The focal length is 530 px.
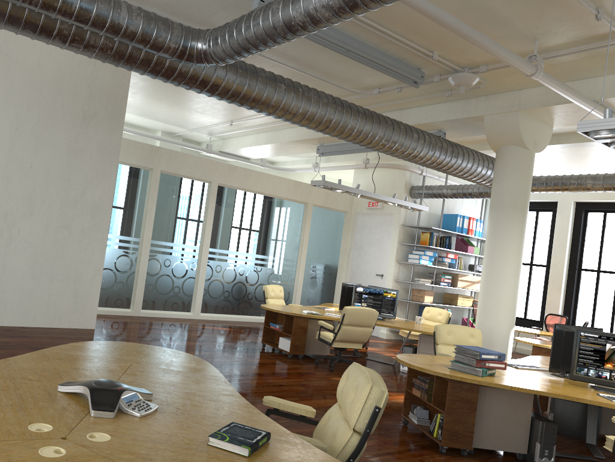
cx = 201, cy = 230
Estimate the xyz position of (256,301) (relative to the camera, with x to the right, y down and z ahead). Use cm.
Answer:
(132, 168, 1266)

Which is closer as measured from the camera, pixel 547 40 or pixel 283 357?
pixel 547 40

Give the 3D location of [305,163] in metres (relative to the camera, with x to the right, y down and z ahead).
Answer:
(2.96, -1.92, 15.10)

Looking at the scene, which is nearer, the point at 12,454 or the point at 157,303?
the point at 12,454

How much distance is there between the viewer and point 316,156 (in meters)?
14.4

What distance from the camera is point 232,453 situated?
7.31 feet

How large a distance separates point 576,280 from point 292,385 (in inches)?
405

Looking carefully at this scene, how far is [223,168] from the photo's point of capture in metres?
11.9

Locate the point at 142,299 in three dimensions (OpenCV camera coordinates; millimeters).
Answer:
(-1212, 1411, 10929)

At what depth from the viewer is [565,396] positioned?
181 inches

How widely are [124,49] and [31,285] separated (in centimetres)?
429

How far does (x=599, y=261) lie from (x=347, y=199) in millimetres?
6037

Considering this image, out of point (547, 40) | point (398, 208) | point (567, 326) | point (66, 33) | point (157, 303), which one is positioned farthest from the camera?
point (398, 208)

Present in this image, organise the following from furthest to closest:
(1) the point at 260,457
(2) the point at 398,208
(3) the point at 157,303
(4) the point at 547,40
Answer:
(2) the point at 398,208 → (3) the point at 157,303 → (4) the point at 547,40 → (1) the point at 260,457

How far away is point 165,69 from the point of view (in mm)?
5660

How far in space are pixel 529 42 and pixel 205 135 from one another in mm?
8460

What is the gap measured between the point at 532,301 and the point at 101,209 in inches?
662

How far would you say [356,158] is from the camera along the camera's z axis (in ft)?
44.5

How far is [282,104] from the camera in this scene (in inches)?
256

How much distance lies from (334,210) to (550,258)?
5559mm

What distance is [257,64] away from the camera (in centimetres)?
811

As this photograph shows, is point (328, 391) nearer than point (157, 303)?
Yes

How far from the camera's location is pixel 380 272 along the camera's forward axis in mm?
13188
